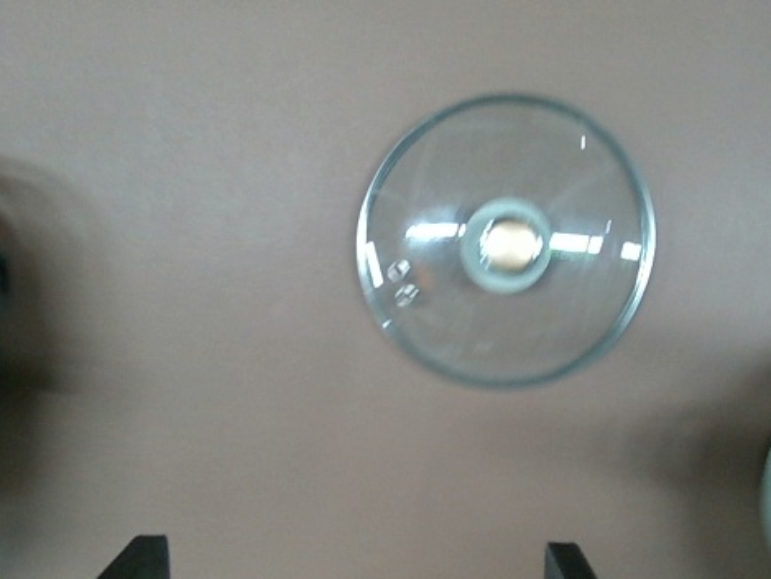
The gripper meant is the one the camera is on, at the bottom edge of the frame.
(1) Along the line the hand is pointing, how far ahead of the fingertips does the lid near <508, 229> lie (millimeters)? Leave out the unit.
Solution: 370
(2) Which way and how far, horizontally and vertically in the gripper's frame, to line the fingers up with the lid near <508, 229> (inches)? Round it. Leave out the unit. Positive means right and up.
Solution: 4, 5
